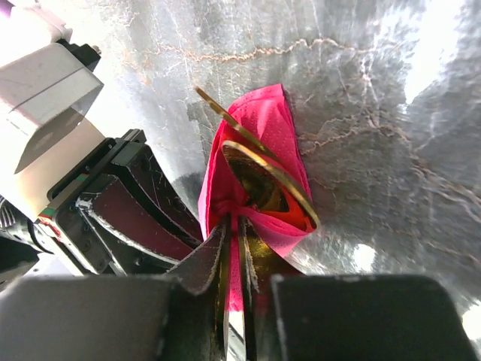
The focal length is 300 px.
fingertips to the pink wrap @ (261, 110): 6.6 cm
